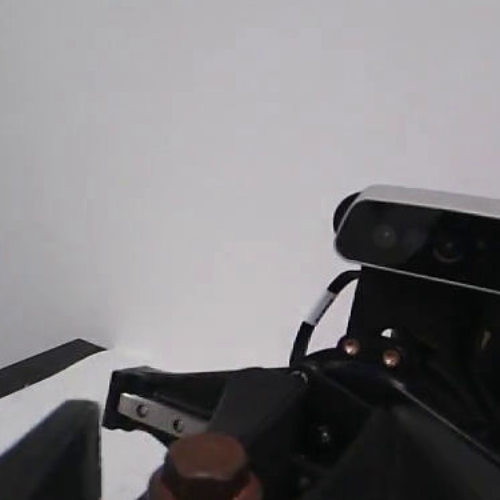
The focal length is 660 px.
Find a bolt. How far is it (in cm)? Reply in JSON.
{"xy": [204, 472], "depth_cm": 12.5}
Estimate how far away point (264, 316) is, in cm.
79.8
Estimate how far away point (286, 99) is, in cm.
71.7
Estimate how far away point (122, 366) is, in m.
0.871
